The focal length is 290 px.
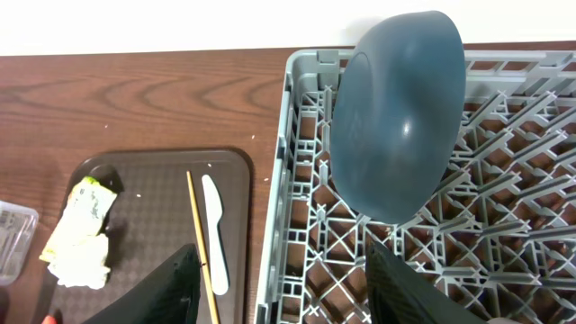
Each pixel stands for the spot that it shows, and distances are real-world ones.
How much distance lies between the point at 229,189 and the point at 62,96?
399 millimetres

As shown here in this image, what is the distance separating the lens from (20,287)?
0.43 metres

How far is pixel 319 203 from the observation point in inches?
16.31

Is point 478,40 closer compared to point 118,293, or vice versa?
point 118,293

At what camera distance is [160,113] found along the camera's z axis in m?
0.51

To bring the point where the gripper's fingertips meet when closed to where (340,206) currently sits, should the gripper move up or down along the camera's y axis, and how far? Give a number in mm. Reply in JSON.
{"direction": "down", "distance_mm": 29}

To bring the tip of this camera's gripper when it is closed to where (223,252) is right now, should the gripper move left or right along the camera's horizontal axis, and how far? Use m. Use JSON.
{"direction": "left", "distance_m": 0.086}

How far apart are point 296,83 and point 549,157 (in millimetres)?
364

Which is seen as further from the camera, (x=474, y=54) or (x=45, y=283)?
(x=45, y=283)

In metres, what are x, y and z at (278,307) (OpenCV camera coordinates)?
(-0.008, 0.185, 0.365)

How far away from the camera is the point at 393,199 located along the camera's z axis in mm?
226

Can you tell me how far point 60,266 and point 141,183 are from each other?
0.501 ft

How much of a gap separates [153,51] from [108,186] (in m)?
0.28

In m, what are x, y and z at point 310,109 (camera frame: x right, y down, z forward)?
(0.041, -0.082, 0.469)

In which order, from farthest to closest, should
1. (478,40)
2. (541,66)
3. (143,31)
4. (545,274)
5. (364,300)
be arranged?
(143,31) → (478,40) → (541,66) → (545,274) → (364,300)

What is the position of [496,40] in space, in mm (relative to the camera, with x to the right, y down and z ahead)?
(352, -201, 482)

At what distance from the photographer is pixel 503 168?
39.7 cm

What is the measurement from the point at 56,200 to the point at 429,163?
0.56 m

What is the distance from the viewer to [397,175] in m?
0.21

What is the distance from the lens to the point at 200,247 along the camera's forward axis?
41.4 centimetres

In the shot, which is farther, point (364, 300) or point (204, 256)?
point (204, 256)

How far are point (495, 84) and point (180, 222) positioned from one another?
0.49 meters

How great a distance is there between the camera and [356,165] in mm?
241

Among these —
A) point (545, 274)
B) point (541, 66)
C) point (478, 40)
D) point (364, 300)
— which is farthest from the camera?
point (478, 40)

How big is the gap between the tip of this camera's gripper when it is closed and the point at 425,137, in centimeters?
14.7

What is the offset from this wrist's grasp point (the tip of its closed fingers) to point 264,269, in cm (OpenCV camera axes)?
(-2.2, 8.0, 21.1)

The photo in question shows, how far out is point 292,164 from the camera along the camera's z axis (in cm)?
42.5
